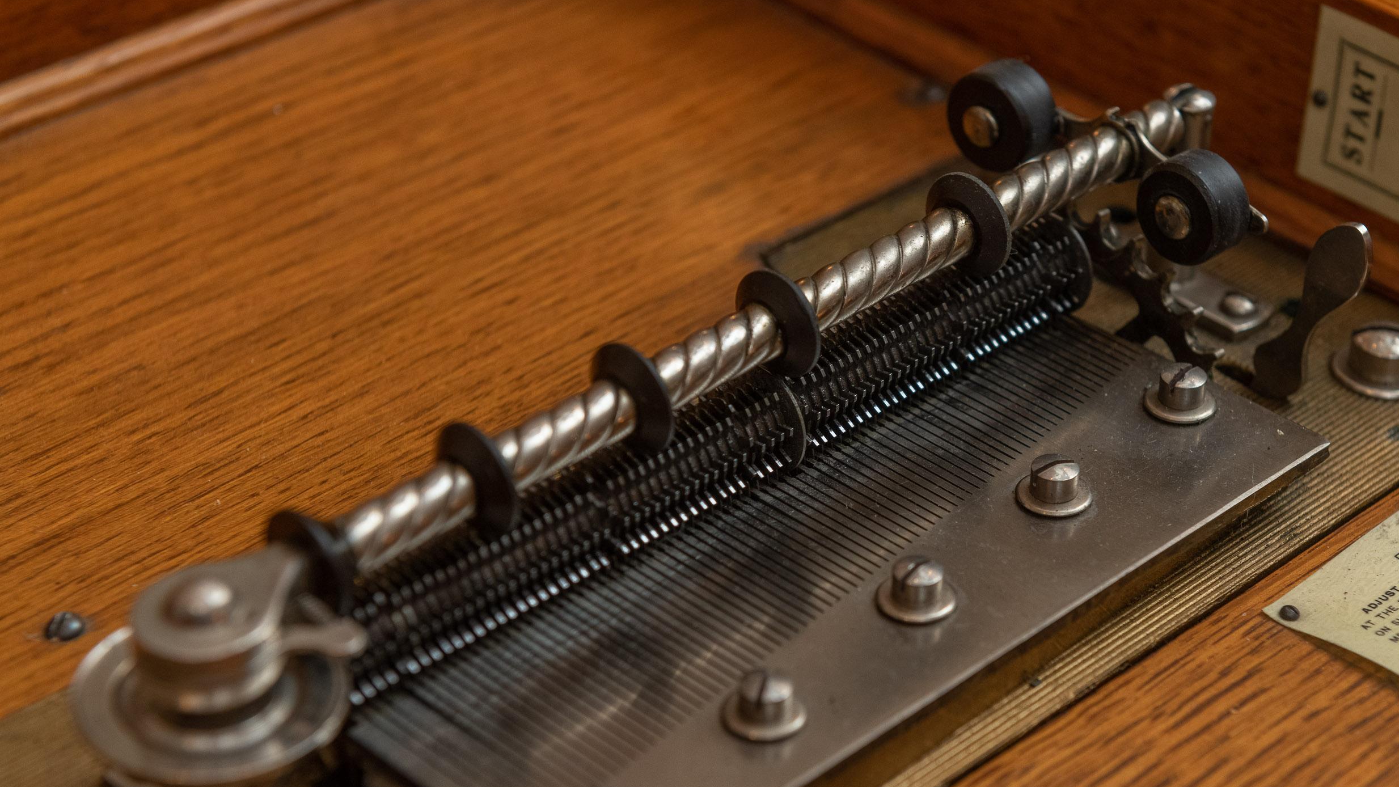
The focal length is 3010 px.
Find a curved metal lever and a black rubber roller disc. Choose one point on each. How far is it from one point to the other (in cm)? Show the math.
Curved metal lever: pixel (1315, 303), depth ≈ 64.1 cm
Black rubber roller disc: pixel (1193, 206), depth ≈ 62.8 cm
Gap across the image ≈ 3.4 cm
Depth gap = 64.1 - 62.8 = 1.3 cm
Straight-line distance = sqrt(gap across the image^2 + depth gap^2) = sqrt(3.4^2 + 1.3^2) = 3.6 cm
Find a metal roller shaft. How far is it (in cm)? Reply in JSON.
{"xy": [725, 351], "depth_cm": 58.6}
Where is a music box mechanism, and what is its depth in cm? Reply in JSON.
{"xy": [737, 551], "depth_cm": 59.4}
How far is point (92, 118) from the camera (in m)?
0.744
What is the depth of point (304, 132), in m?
0.742
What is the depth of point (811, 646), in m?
0.573
